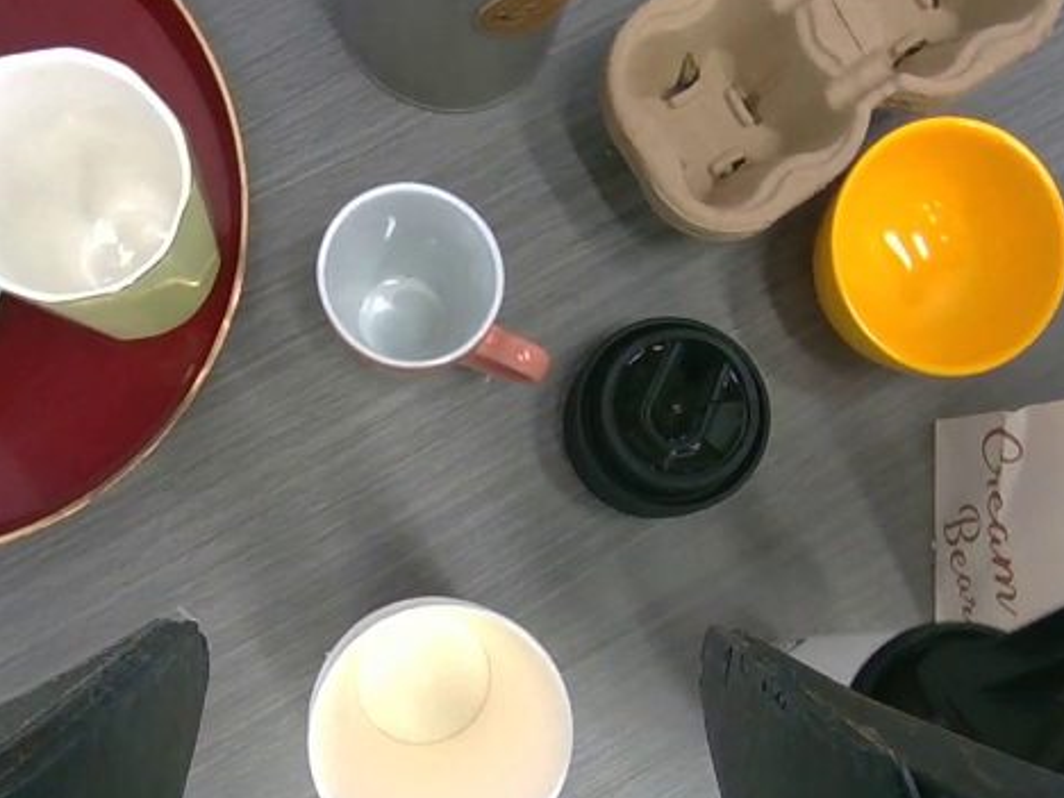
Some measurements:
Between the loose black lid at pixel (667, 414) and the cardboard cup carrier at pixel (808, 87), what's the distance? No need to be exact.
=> approx 0.16 meters
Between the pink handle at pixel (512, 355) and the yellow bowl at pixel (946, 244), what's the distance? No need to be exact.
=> approx 0.22 meters
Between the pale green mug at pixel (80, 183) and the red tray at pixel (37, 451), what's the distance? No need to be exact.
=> approx 0.12 meters
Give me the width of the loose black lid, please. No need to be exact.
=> Around 0.09 meters, I'd say.
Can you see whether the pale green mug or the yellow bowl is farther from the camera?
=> The yellow bowl is deeper.
